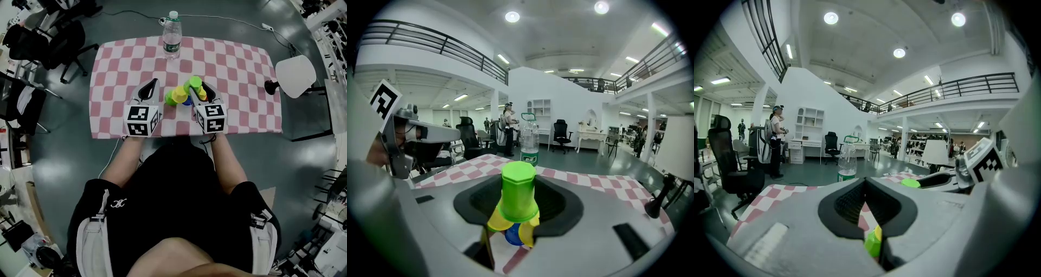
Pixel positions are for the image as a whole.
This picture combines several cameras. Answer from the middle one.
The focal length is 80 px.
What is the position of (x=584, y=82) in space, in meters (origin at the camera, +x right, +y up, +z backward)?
(3.681, 3.009, -3.381)

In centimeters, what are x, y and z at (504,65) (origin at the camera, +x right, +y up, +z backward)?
(-106.4, 534.4, -505.8)

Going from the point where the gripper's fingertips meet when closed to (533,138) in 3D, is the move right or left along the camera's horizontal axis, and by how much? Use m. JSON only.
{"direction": "right", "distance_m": 0.070}

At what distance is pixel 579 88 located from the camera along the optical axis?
2.385 meters

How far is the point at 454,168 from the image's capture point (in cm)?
44.6

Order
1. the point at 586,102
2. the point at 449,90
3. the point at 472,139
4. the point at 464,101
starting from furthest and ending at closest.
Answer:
the point at 464,101
the point at 449,90
the point at 586,102
the point at 472,139

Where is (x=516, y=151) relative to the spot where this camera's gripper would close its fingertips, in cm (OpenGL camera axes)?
(-4.8, -49.0, -267.4)

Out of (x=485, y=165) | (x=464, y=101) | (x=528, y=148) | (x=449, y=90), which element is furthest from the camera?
(x=464, y=101)

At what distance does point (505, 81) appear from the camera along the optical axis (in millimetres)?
3652

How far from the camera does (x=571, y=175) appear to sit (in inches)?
15.88

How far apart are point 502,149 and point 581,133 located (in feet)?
8.911

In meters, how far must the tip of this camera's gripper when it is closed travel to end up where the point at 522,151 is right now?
0.261

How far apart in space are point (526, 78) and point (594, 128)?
3340mm

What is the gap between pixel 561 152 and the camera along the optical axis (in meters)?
2.650

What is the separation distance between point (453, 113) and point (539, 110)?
573.6 centimetres

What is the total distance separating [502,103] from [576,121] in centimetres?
493.1

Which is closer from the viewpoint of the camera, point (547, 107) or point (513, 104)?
point (547, 107)

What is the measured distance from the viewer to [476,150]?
1183mm

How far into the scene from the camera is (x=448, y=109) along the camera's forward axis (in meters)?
4.668

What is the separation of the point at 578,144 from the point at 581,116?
1.068 meters

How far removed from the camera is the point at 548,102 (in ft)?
9.479

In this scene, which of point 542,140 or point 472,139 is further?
point 542,140

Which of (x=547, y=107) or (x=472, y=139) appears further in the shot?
(x=547, y=107)

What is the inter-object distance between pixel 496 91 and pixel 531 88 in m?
1.435

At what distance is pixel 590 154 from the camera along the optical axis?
2284mm

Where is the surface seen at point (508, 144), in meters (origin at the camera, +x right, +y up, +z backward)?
(-0.305, -0.260, -2.410)

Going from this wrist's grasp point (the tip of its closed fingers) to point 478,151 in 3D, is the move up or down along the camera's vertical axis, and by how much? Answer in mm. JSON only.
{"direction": "down", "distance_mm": 203}
